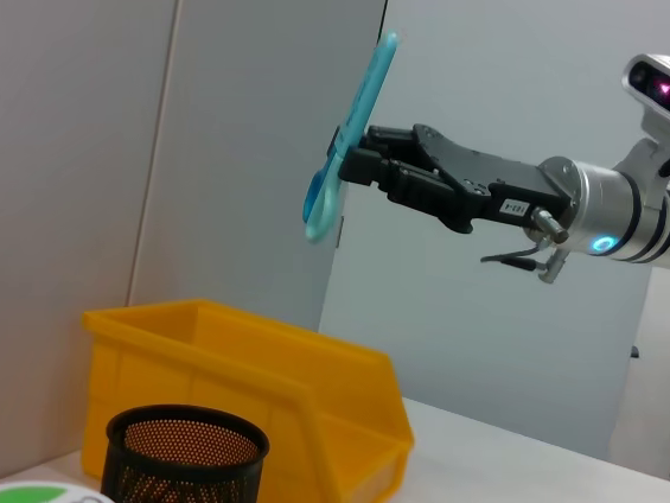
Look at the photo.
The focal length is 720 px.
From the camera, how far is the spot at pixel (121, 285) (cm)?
About 57.0 cm.
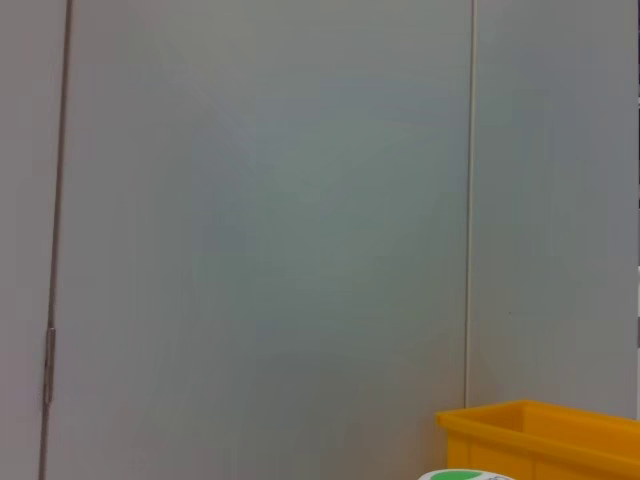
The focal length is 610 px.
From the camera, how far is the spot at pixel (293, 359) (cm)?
About 48.3 cm.
